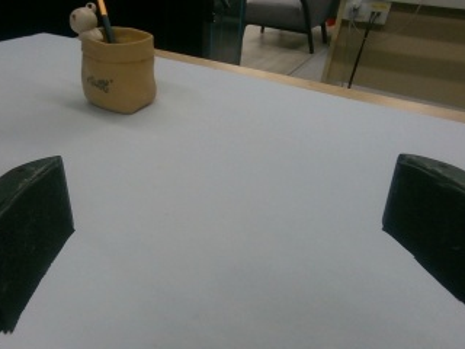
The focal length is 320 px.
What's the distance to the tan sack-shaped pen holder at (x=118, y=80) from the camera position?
around 33.3 cm

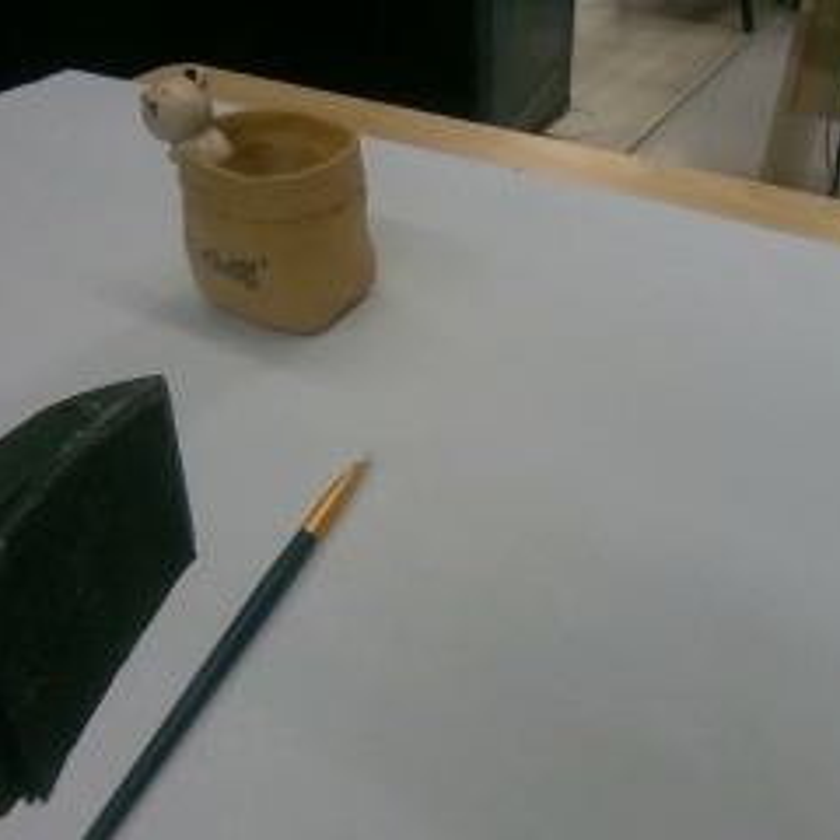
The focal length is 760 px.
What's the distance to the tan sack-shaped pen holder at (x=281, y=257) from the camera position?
around 31.6 cm

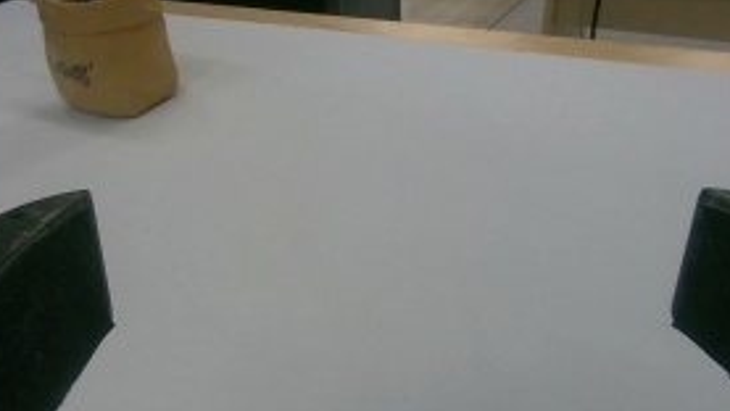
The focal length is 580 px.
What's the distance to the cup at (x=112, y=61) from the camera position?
around 36.0 cm

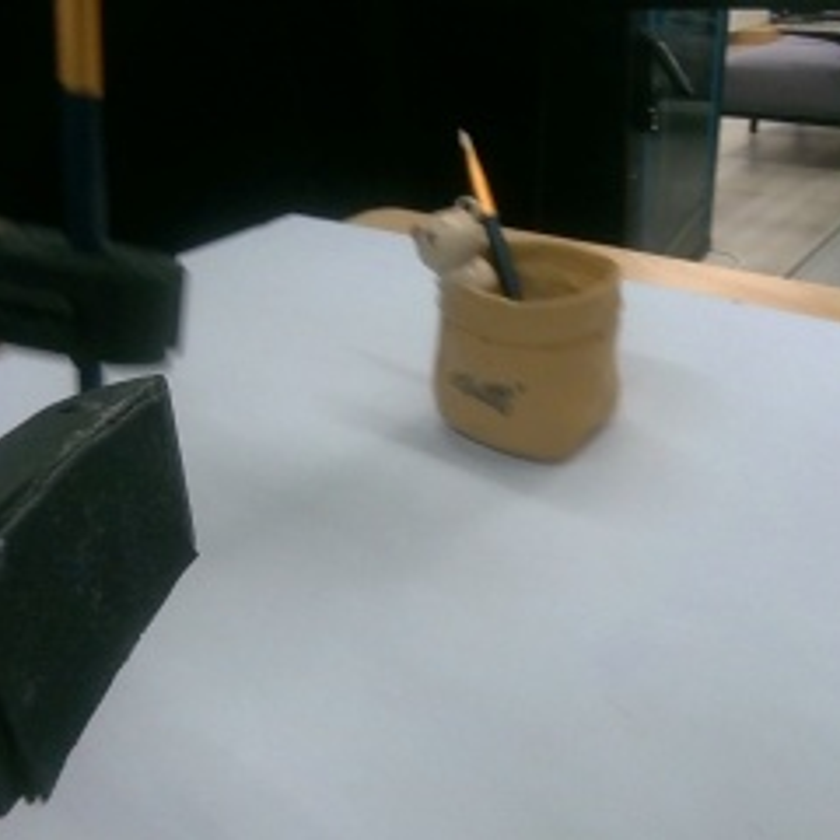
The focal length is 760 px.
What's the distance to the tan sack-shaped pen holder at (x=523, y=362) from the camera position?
around 30.7 cm

